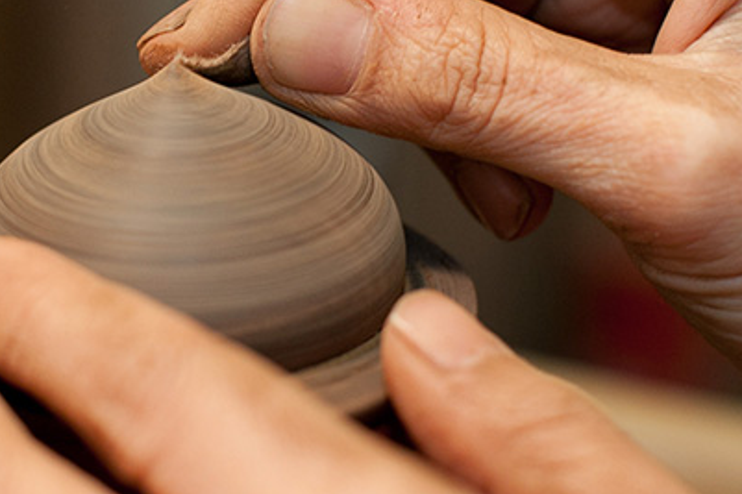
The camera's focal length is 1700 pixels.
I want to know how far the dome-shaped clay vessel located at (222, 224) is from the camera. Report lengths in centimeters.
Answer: around 21.9 cm
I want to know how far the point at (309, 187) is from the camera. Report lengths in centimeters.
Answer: around 22.7 cm
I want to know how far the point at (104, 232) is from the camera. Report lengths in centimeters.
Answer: around 21.8 cm
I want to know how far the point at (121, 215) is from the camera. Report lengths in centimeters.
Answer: around 21.9 cm
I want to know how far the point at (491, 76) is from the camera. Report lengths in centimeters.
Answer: around 23.3 cm
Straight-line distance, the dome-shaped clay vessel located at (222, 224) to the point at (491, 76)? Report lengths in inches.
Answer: around 1.7 in
